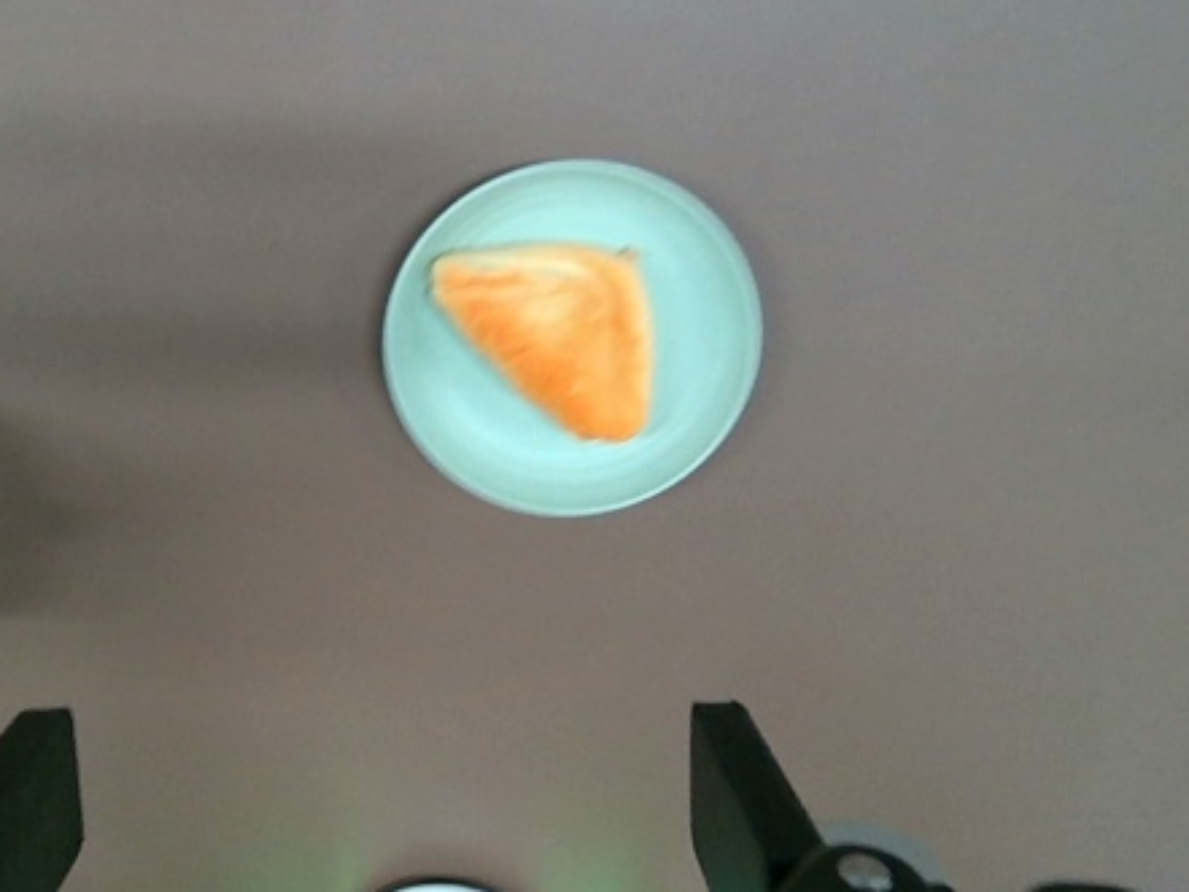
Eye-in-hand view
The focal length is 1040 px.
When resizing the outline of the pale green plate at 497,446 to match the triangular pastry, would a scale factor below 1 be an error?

no

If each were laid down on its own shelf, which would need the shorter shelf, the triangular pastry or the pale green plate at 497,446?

the triangular pastry

